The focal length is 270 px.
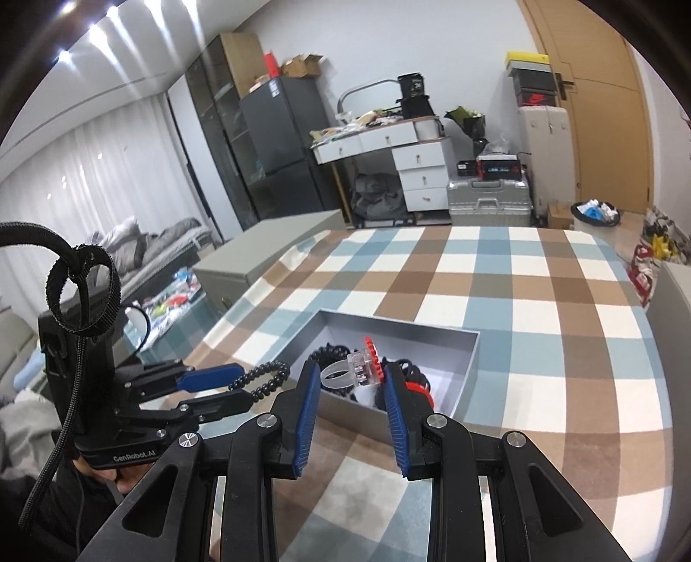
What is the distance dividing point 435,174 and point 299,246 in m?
1.272

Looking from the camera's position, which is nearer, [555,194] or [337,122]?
[555,194]

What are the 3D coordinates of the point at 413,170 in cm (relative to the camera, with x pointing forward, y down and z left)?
(154.7, -84.2, -39.3)

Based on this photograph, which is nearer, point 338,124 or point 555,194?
point 555,194

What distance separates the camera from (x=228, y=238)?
295.5 centimetres

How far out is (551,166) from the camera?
1.018 meters

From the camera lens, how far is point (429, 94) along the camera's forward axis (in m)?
1.474

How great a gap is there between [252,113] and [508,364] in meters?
2.404

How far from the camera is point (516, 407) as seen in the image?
7.75 inches

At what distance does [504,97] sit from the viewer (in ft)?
3.994

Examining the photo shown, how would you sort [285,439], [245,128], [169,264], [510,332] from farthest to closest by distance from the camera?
[245,128]
[169,264]
[510,332]
[285,439]

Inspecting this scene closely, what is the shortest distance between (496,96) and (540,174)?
0.753 meters

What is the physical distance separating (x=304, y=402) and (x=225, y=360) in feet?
1.159

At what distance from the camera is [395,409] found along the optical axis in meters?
0.089

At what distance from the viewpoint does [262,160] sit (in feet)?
6.532

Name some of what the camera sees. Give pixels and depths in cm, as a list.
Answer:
- box (469, 368): 18.2 cm
- coil (266, 376): 19.8 cm

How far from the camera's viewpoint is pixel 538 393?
0.197m

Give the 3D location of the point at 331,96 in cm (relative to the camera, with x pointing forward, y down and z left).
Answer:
(181.8, -178.5, 19.4)
